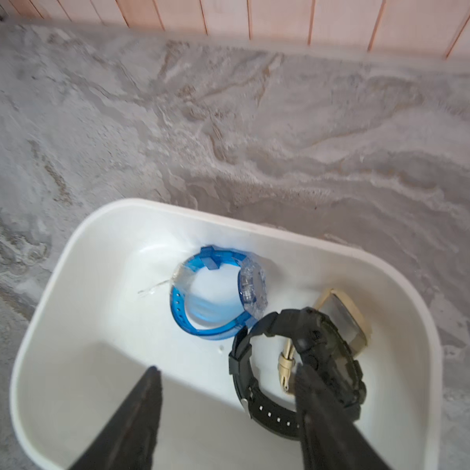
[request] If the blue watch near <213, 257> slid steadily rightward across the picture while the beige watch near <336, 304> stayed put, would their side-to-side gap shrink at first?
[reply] Yes
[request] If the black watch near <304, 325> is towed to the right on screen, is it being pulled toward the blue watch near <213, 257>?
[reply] No
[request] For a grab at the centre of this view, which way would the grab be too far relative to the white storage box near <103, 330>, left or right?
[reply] Right
